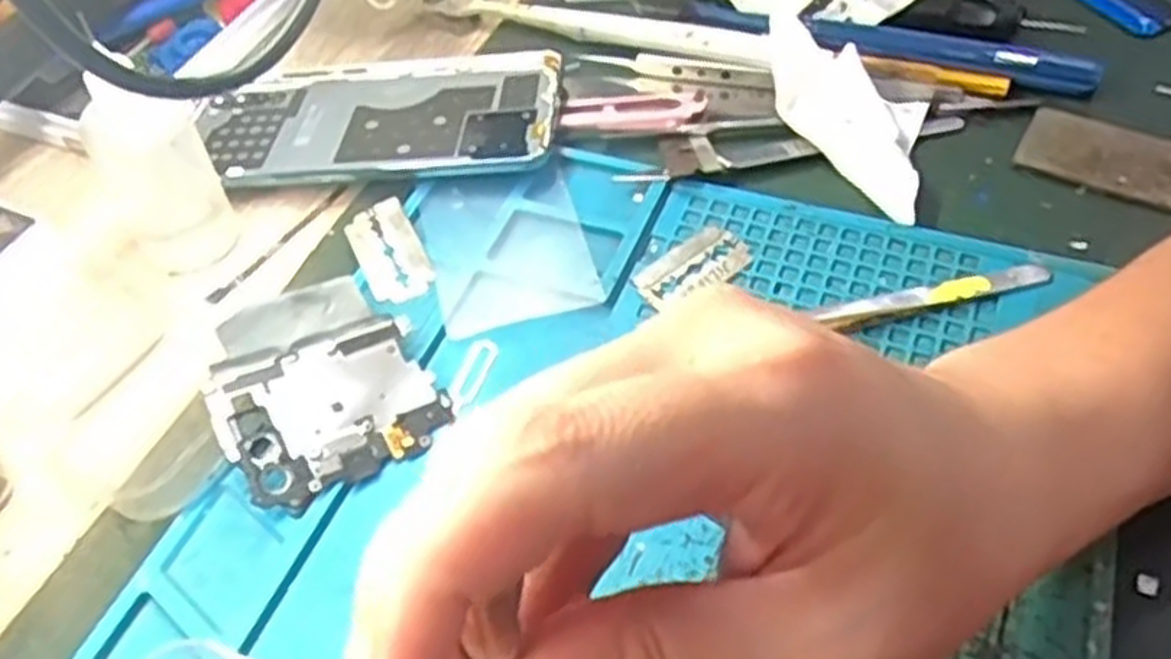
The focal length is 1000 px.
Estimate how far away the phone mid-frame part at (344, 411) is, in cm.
30.5
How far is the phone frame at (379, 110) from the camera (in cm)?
39.9
